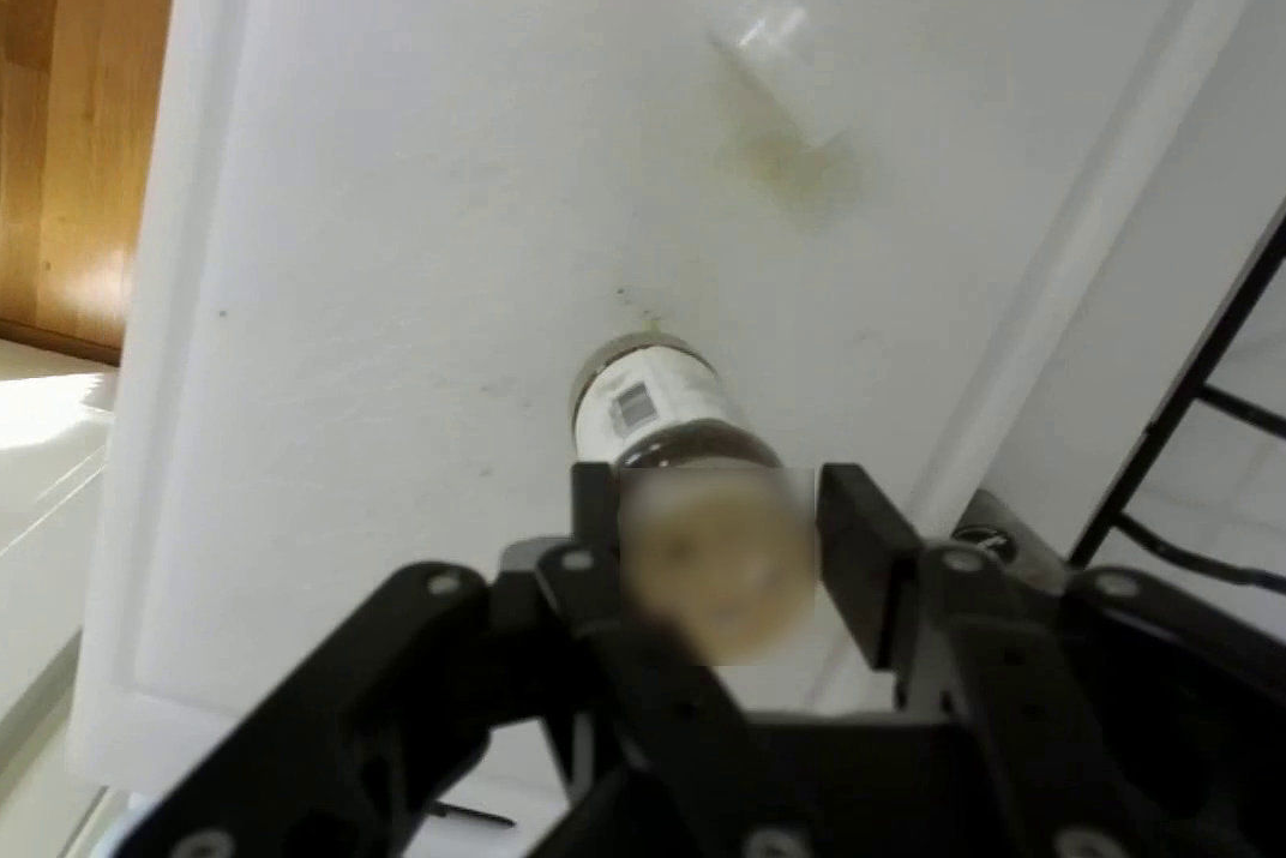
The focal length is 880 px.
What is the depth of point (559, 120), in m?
0.257
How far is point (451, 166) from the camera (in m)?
0.262
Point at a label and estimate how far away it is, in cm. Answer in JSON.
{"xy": [655, 391], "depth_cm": 19.8}
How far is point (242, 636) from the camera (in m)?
0.326
